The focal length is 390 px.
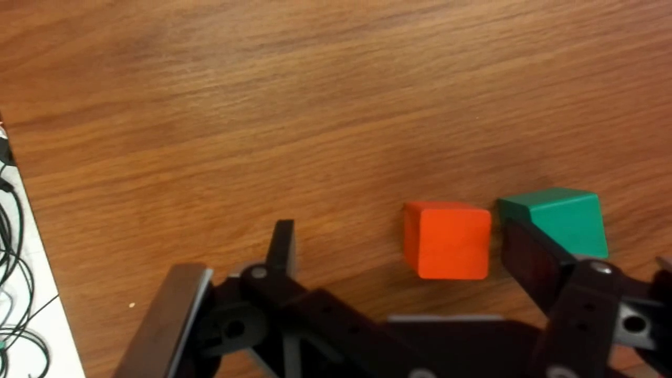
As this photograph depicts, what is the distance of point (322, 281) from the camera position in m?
0.192

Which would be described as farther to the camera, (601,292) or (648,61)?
(648,61)

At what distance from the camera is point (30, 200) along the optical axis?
186mm

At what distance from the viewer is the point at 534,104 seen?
0.610 feet

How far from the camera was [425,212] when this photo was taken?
0.155 metres

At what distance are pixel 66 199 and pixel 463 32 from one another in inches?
8.10

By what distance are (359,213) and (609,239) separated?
4.95 inches

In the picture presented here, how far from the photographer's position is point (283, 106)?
18.4cm

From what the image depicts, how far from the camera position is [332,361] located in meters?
0.081

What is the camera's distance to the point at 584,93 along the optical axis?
18.6 cm

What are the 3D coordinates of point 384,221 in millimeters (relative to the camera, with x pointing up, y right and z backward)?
(-16, 23, -190)

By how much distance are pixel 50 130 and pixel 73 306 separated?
87 millimetres

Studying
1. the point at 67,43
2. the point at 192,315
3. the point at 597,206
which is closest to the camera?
the point at 192,315

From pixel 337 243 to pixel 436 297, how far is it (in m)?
0.057

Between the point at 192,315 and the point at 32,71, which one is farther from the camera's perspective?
the point at 32,71

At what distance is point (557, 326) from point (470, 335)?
0.74 inches

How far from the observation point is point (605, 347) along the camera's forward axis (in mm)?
79

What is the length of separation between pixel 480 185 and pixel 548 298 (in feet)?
0.231

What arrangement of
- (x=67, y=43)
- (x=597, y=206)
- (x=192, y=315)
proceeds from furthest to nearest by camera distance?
(x=67, y=43)
(x=597, y=206)
(x=192, y=315)

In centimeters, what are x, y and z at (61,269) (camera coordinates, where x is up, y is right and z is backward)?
(-3.9, -13.5, -18.9)

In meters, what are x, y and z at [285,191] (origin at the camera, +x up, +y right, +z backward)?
(-0.001, -0.025, -0.187)

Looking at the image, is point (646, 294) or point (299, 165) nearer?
point (646, 294)

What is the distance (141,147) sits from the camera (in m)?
0.184
